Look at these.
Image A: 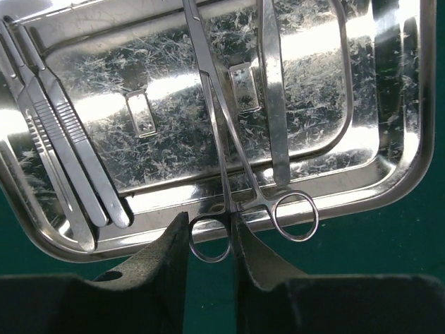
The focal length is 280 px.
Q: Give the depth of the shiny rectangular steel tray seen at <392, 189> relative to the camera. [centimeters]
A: 16.2cm
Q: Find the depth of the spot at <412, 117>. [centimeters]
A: 15.0cm
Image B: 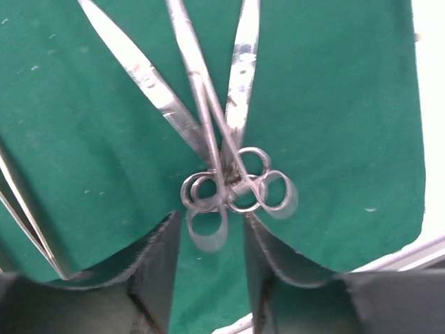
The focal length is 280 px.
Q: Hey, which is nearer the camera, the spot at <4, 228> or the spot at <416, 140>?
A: the spot at <4, 228>
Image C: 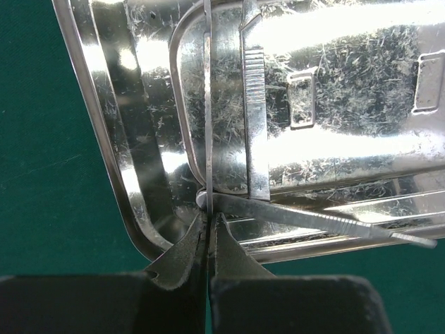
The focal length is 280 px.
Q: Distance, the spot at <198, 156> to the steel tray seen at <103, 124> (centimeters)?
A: 4.7cm
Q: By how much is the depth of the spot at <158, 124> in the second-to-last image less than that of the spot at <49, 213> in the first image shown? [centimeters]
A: 2.6cm
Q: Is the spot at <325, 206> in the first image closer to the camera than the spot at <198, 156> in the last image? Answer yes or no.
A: no
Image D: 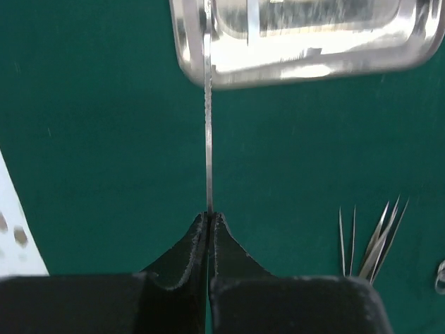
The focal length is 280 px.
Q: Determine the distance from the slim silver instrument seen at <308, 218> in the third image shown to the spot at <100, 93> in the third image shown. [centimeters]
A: 11.9cm
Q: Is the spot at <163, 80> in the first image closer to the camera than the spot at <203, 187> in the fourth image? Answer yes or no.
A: yes
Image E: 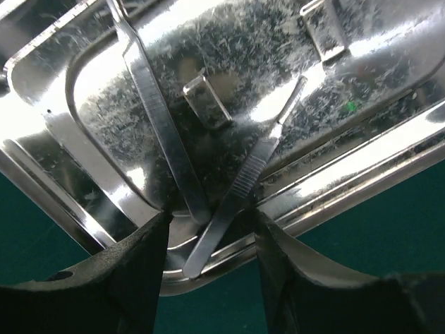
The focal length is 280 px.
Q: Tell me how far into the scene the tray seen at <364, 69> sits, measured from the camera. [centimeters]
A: 12.7cm
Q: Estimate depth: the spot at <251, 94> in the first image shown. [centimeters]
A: 15.2cm
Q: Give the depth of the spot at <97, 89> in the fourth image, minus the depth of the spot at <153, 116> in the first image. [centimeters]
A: 9.0cm
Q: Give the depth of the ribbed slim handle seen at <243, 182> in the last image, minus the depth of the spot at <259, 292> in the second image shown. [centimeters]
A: 6.2cm
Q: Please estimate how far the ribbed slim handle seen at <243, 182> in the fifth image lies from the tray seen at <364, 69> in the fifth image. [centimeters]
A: 7.9cm
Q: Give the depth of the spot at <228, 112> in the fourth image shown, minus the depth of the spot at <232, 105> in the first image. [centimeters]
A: 10.9cm
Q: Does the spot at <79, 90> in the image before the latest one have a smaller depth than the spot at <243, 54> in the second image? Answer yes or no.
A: no
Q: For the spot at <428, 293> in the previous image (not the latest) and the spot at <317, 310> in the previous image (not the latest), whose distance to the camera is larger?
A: the spot at <428, 293> in the previous image (not the latest)
